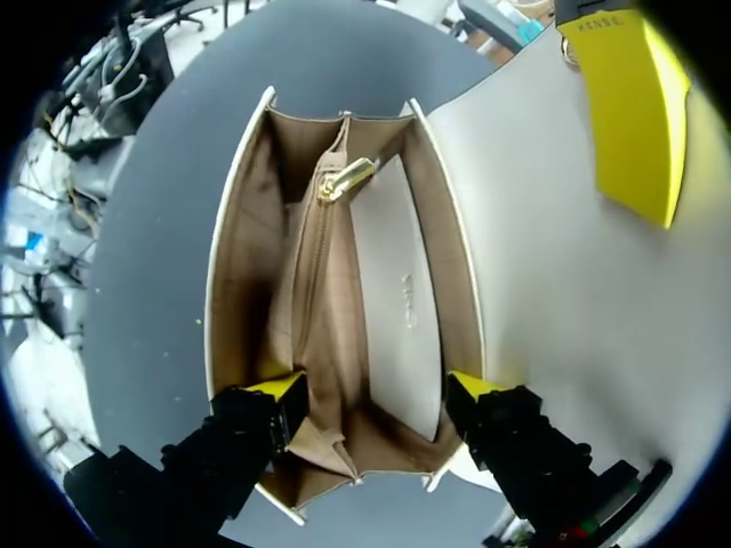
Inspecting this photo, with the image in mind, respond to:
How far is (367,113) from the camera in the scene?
8.18 inches

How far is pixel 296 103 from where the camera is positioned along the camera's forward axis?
180 mm

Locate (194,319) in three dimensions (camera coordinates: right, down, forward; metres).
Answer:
(-0.141, 0.027, 0.146)

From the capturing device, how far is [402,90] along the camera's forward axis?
0.227m

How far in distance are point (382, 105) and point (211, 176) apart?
0.189 m

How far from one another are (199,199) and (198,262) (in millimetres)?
52

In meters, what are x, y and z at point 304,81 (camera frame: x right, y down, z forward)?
(-0.079, -0.215, 0.182)

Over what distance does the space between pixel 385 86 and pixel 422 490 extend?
0.497 metres

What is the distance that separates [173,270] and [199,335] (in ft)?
0.184

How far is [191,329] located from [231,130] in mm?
175

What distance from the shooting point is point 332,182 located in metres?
0.084

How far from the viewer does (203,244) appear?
151mm

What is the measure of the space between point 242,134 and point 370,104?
0.136m

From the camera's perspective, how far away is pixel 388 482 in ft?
0.661

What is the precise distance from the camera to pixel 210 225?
153 mm

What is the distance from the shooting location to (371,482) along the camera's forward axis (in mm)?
194

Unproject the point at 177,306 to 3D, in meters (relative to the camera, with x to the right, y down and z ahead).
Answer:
(-0.156, 0.018, 0.140)

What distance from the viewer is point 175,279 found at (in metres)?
0.140
